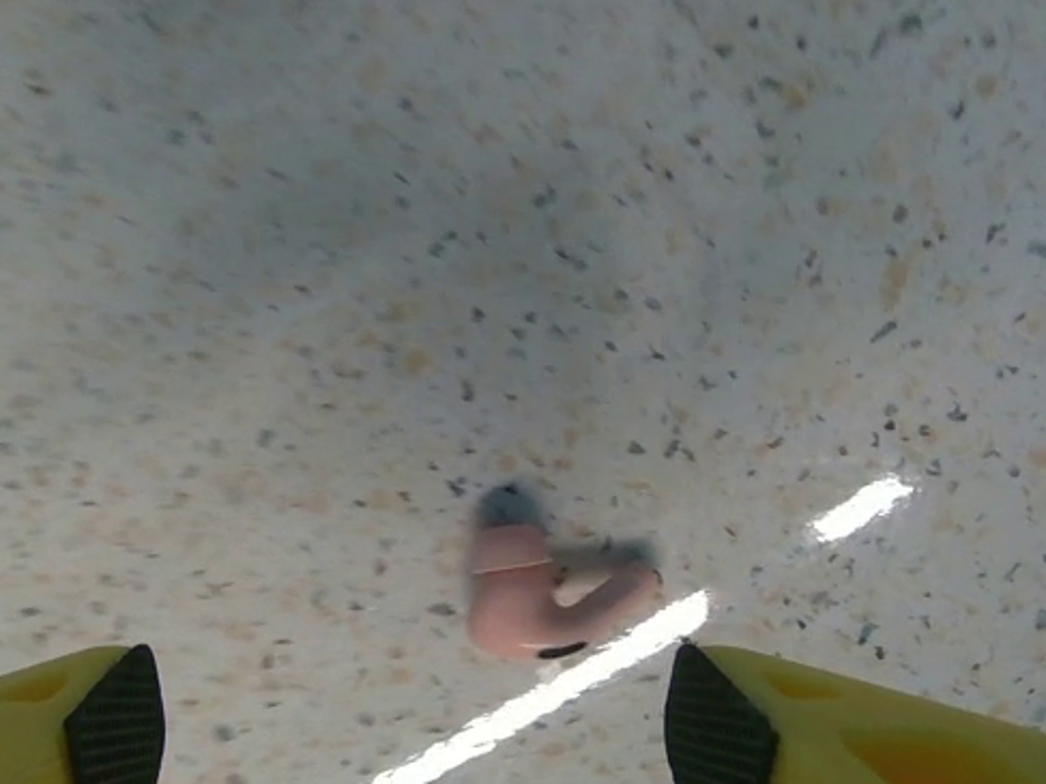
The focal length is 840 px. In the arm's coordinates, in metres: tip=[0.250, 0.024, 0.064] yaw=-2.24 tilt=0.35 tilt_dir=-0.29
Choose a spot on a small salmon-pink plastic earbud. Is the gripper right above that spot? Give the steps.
Small salmon-pink plastic earbud: at (518, 621)
Spot straight below the gripper: (453, 534)
Error right in the picture ≈ 0.011 m
Error up in the picture ≈ -0.013 m
Picture right, in the arm's axes = (cos(yaw), sin(yaw)) = (cos(-2.24), sin(-2.24)) = (-0.620, -0.784)
Picture up, in the arm's axes = (-sin(yaw), cos(yaw)) = (0.784, -0.620)
Move = error right × picture right + error up × picture up = 0.011 × (-0.620, -0.784) + (-0.013) × (0.784, -0.620) = (-0.017, -0.001) m
Goal = tip + move = (0.250, 0.024) + (-0.017, -0.001) = (0.233, 0.023) m
Distance to move = √((-0.017)² + (-0.001)²) = 0.017 m
Lined up (within 0.02 m)? 0.017 < 0.02, so yes
